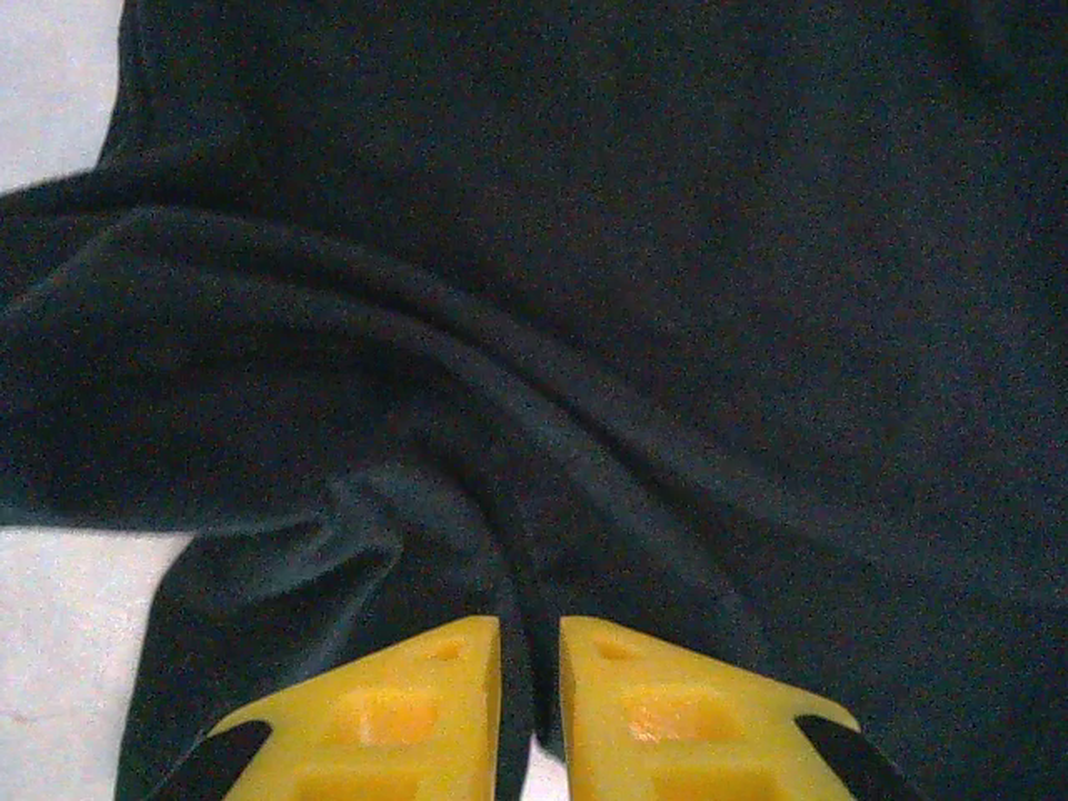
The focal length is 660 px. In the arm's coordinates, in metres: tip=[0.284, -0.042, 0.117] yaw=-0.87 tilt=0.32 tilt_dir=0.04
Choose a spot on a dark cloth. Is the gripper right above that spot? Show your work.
Dark cloth: pixel (643, 317)
Spot straight below the gripper: (458, 458)
Offset right in the image ≈ 0.054 m
Offset up in the image ≈ 0.039 m
Image right, in the arm's axes = (cos(yaw), sin(yaw)) = (cos(-0.87), sin(-0.87)) = (0.645, -0.764)
Image up, in the arm's axes = (-sin(yaw), cos(yaw)) = (0.764, 0.645)
Move = offset right * image right + offset up * image up = 0.054 * (0.645, -0.764) + 0.039 * (0.764, 0.645) = (0.065, -0.016) m
Target = tip + move = (0.284, -0.042) + (0.065, -0.016) = (0.349, -0.058) m
Distance to move = sqrt(0.065^2 + (-0.016)^2) = 0.067 m
Lined up (within 0.02 m)? 0.067 >= 0.02, so no
